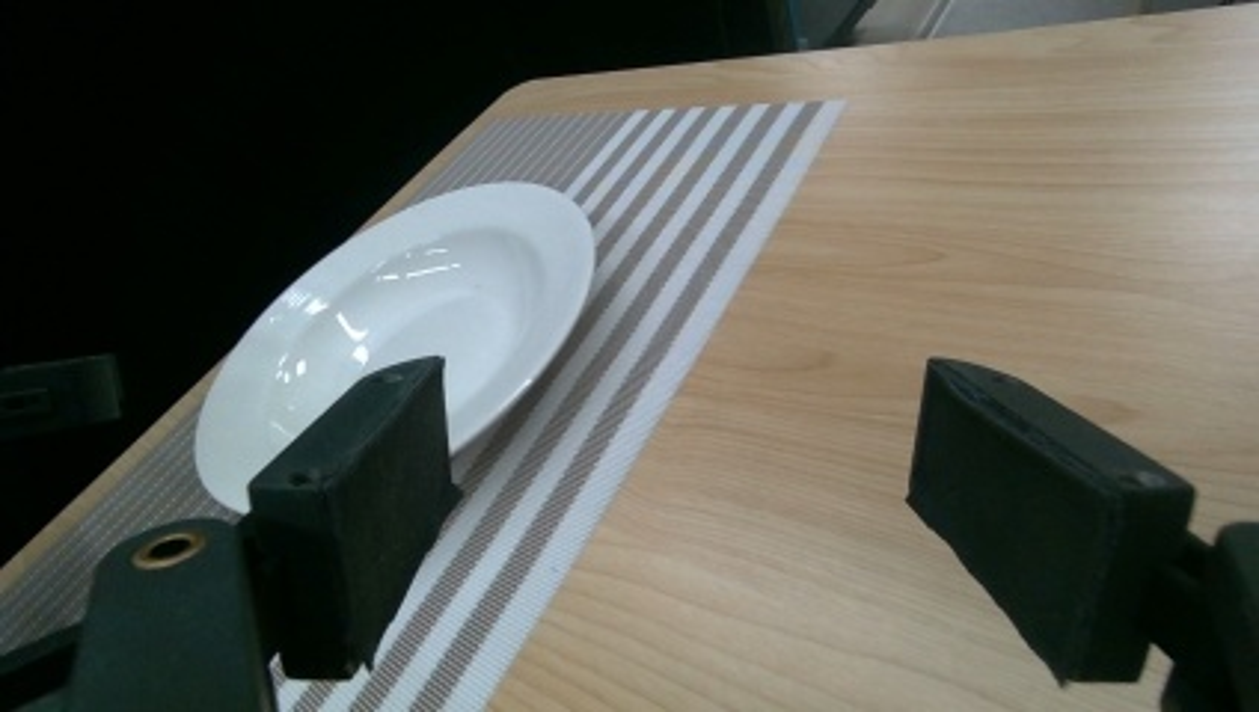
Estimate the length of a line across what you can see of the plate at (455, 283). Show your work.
Physical size ~ 20.3 cm
Edge pixels: (208, 490), (581, 211)
Size in pixels = sqrt((581 - 208)**2 + (490 - 211)**2) = 466 px
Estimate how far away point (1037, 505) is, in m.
0.070
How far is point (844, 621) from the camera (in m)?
0.181
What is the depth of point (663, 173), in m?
0.379
